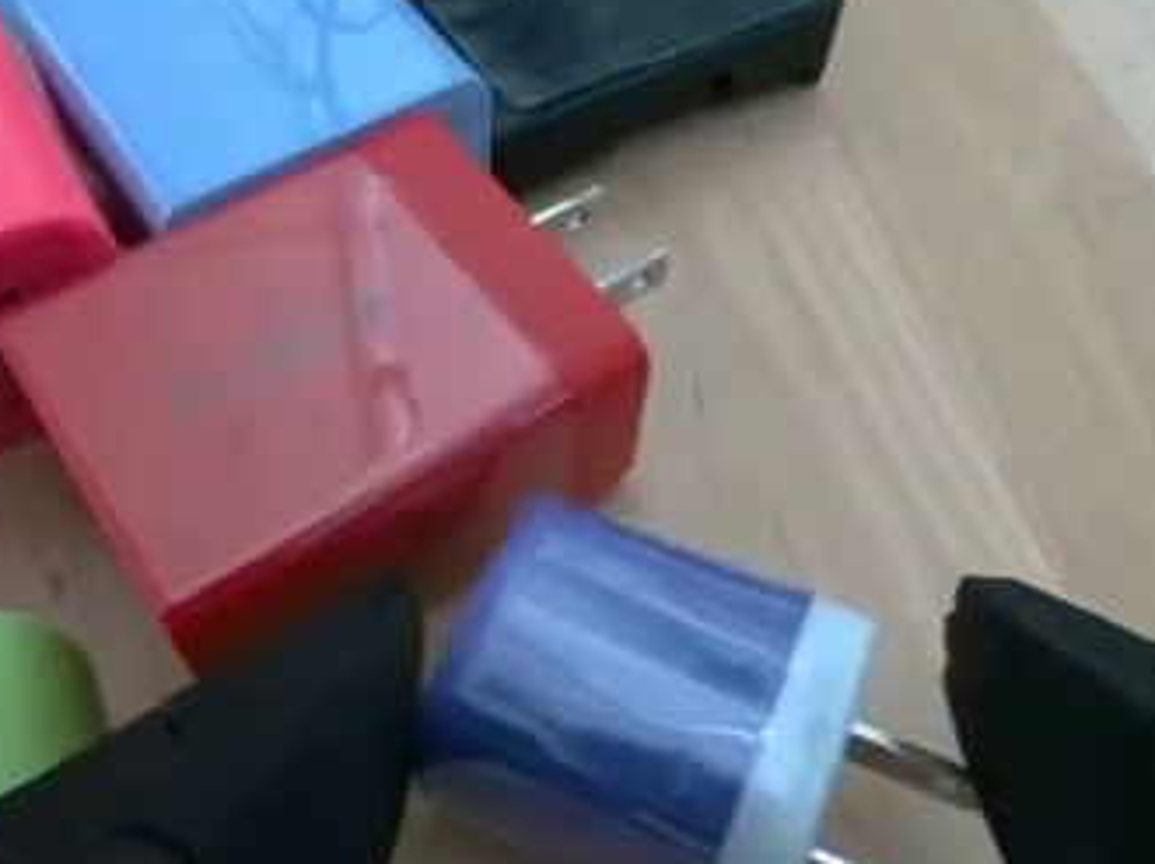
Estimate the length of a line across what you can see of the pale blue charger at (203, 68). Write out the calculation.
True span ≈ 4.4 cm
Edge pixels: (67, 114), (409, 0)
Span in pixels = √((409 − 67)² + (114 − 0)²) = 360 px
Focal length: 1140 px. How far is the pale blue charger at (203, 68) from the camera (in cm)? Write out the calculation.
Depth = focal length × true span ÷ span in pixels = 1140 × 4.4 ÷ 360 = 13.9 cm
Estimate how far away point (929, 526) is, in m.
0.133
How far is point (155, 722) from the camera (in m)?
0.073
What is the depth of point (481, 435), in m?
0.114
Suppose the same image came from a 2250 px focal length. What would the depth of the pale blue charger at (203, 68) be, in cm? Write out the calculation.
Depth = focal length × true span ÷ span in pixels = 2250 × 4.4 ÷ 360 = 27.5 cm
